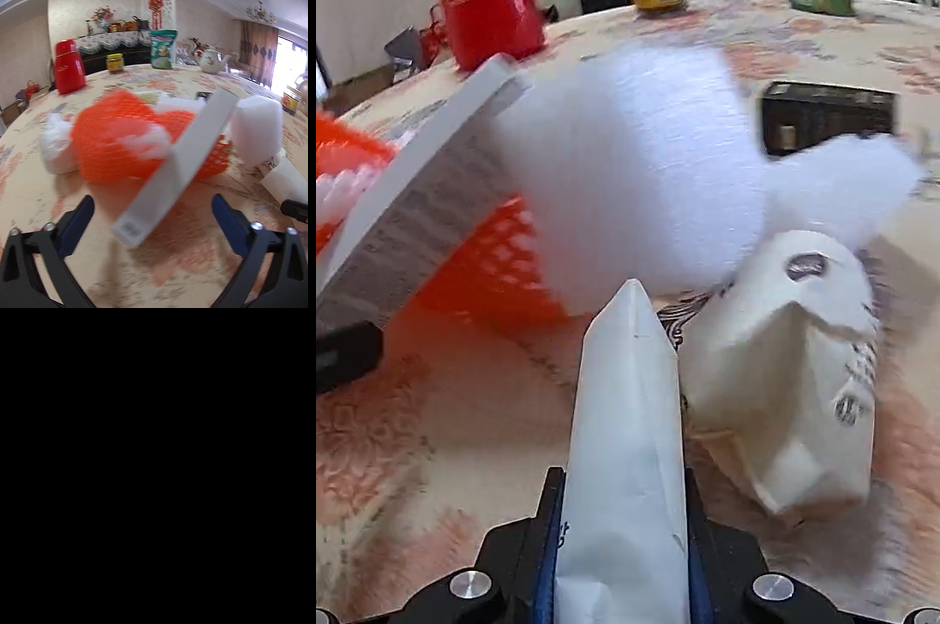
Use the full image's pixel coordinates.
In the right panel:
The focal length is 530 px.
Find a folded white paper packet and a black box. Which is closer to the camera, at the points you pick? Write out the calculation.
Folded white paper packet: pixel (625, 476), depth ≈ 9.4 cm
Black box: pixel (827, 117), depth ≈ 26.6 cm
Comparison: 9.4 < 26.6
Closer to the camera: folded white paper packet
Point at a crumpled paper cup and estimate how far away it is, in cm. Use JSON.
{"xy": [792, 381], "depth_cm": 11.6}
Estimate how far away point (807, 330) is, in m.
0.113
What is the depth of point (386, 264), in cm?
17.7
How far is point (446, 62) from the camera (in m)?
0.743
